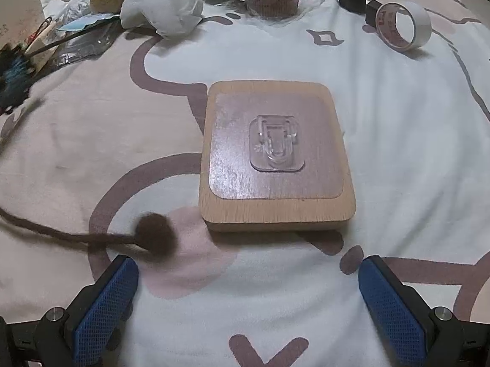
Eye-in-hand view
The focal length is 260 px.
Width across the square wooden block @ <274, 162>, please. Use a full sentence.
Answer: The true width of the square wooden block @ <274, 162> is 6.1 cm.
Camera-to-square wooden block @ <274, 162> range? Use a full sentence.
Answer: The z-distance from the camera to the square wooden block @ <274, 162> is 10.5 cm.
